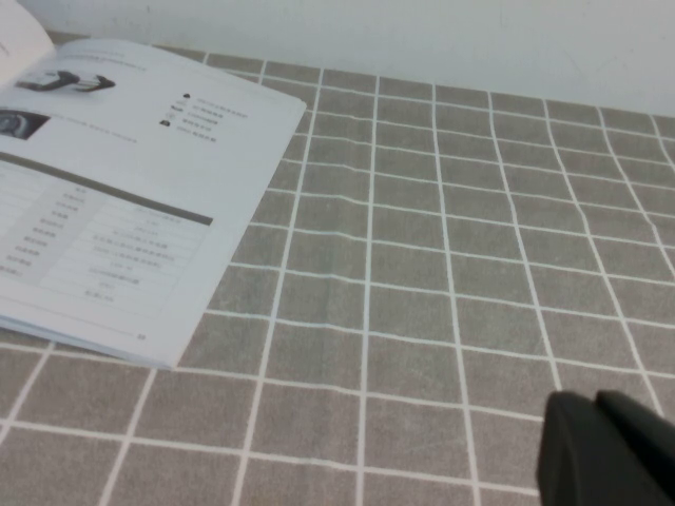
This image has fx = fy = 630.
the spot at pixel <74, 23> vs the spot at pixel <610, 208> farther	spot at pixel <74, 23>
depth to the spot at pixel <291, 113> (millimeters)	498
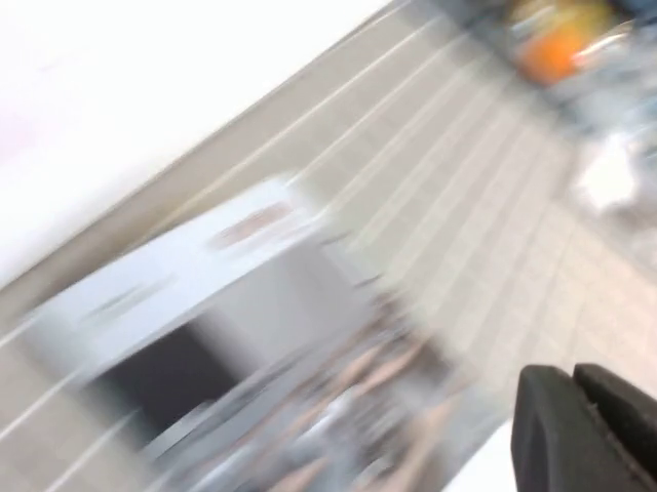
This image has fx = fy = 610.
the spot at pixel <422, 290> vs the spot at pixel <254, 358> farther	spot at pixel <422, 290>
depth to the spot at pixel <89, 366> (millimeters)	375
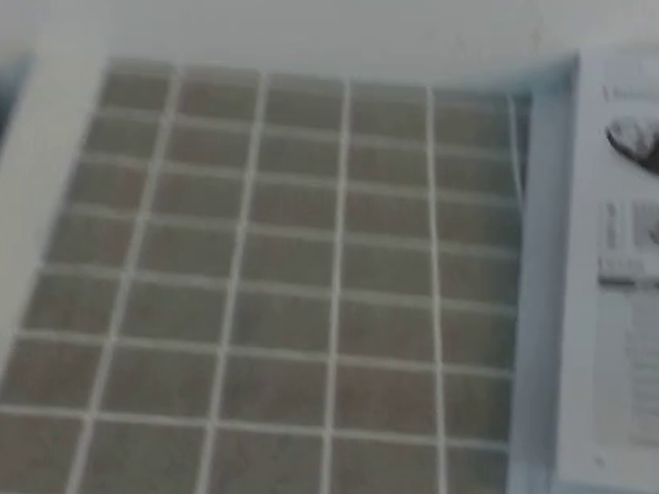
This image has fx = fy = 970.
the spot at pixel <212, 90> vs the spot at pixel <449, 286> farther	spot at pixel <212, 90>
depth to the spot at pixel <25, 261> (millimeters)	478
